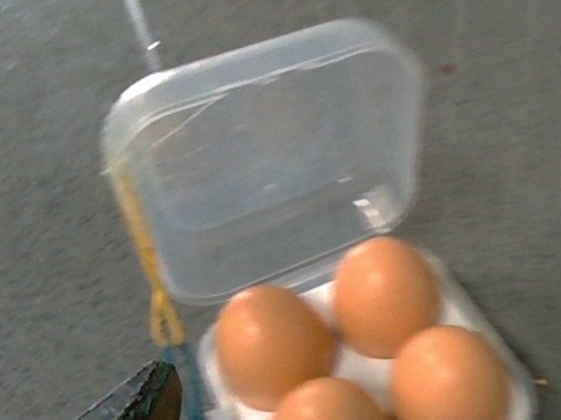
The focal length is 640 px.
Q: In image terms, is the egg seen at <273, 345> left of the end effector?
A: Yes.
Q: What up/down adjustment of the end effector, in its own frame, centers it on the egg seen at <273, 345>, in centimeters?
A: Down: 7.1 cm.
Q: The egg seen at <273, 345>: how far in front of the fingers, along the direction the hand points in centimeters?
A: Around 9.4 cm.
